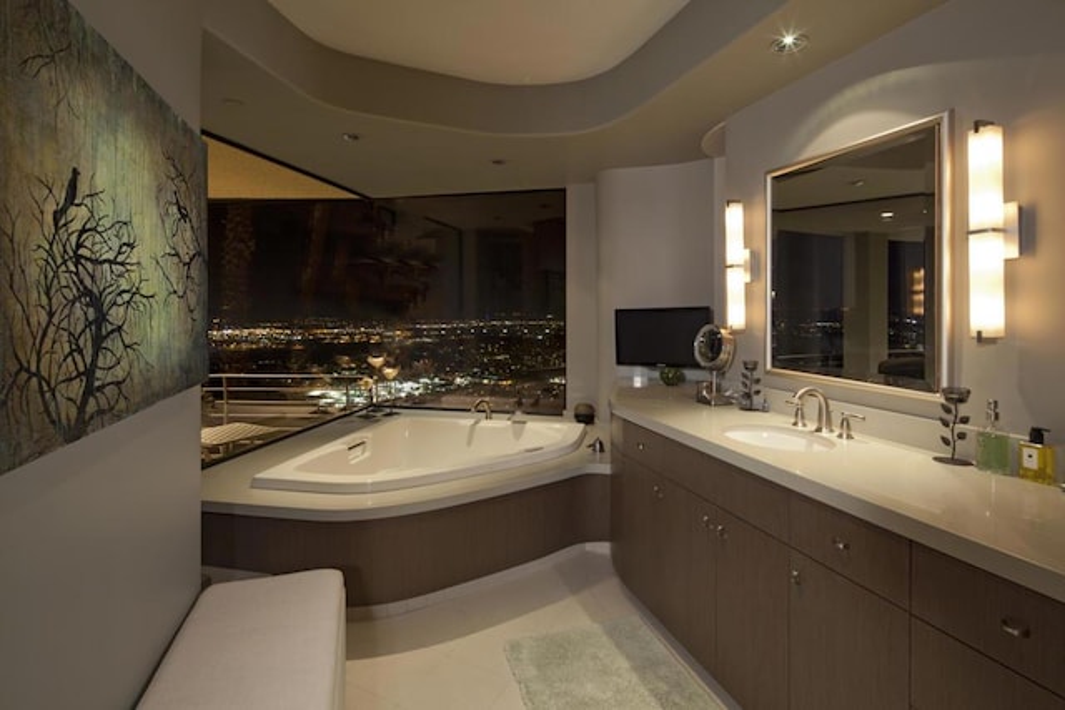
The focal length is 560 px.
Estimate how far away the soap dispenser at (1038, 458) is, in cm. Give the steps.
Opposite edges: (1036, 426), (1036, 482)
Real span ~ 15.3 cm
Span in the image = 482 - 426 = 56 px
Distance = focal length * real span / span in the image = 560 * 15.3 / 56 = 153.0 cm
